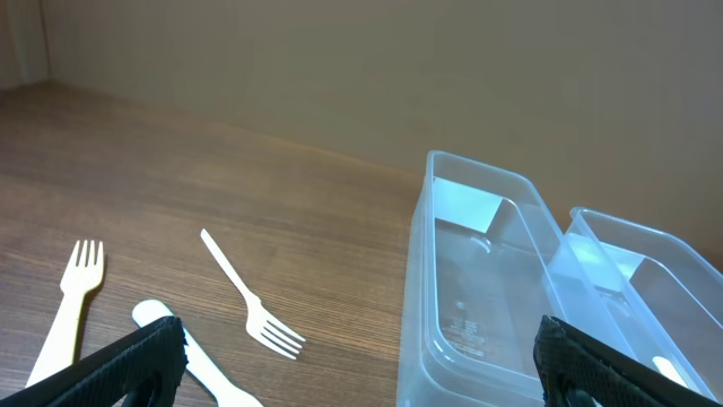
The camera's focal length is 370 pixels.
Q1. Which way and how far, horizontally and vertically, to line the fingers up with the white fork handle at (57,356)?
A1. left: 193 mm, down: 116 mm

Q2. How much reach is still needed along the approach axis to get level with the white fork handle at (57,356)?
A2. 93 mm

